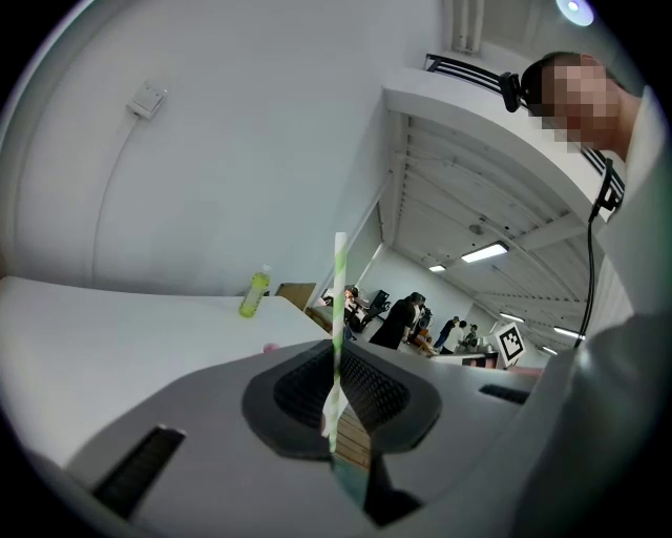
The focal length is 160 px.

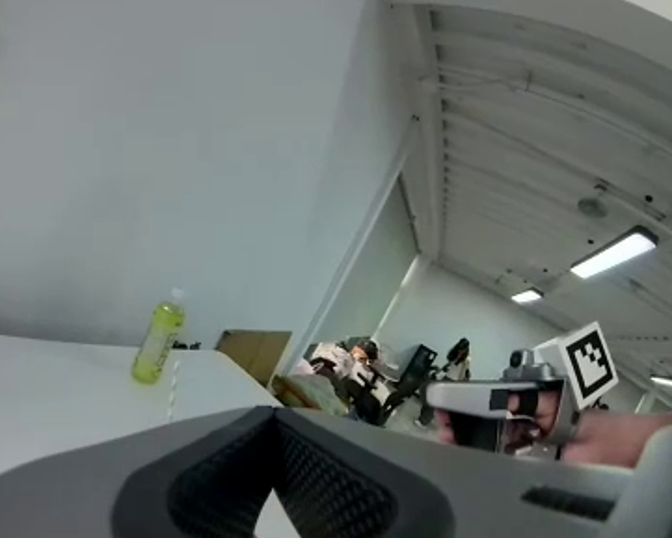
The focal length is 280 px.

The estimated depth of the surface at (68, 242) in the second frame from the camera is 0.4 m.
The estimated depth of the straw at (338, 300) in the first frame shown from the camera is 0.1 m.
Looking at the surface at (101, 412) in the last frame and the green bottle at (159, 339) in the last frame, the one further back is the green bottle at (159, 339) in the last frame.
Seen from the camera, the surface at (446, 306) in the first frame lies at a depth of 4.4 m.
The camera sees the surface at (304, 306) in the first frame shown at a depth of 1.6 m.
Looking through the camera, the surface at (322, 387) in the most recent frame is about 1.5 m away.
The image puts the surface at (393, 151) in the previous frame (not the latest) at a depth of 1.4 m.
